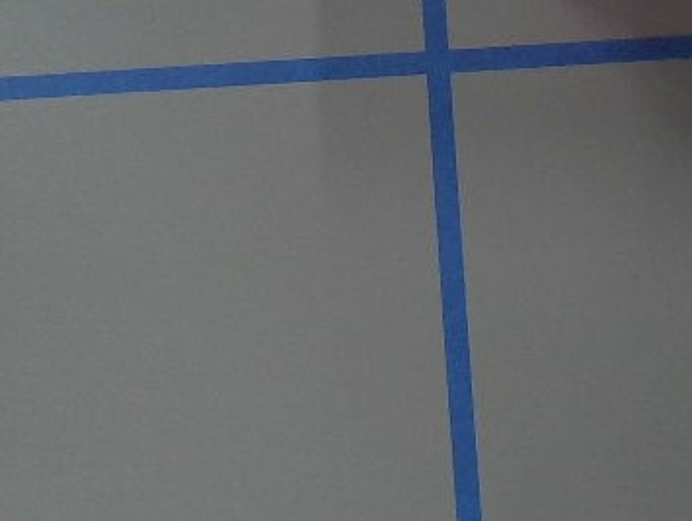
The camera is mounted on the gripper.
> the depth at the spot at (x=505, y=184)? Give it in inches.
About 14.5in from the camera.
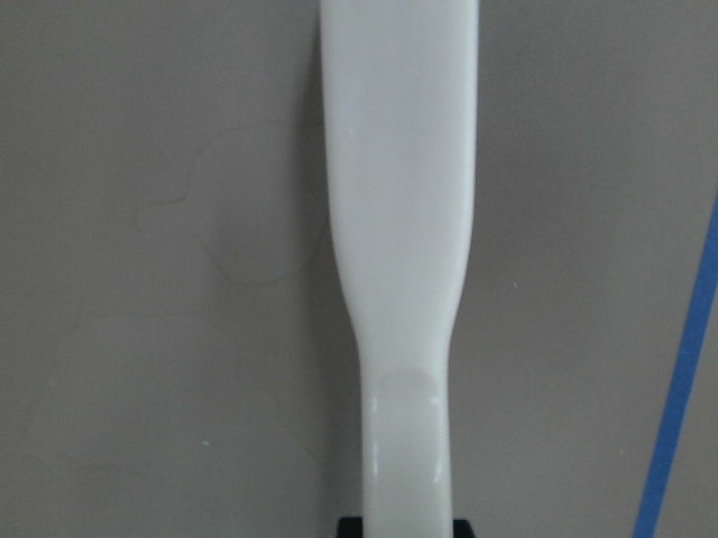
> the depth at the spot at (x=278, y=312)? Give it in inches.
About 8.8in from the camera.
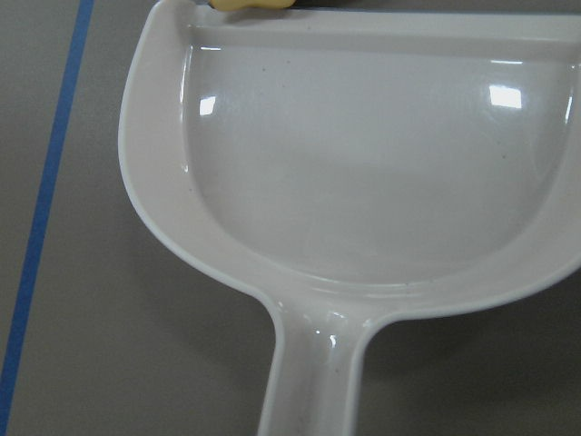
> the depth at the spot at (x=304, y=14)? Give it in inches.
About 9.5in from the camera.
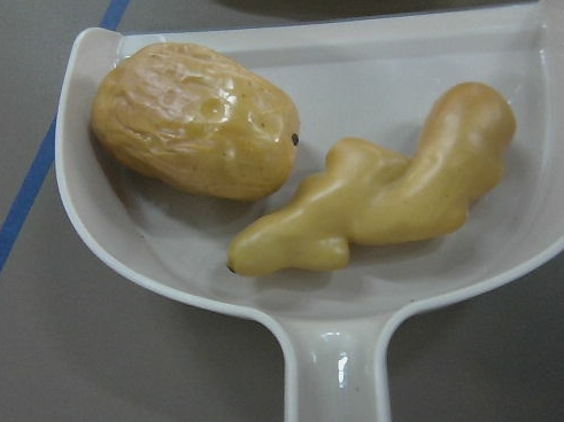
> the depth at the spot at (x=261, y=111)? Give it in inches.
About 8.5in from the camera.
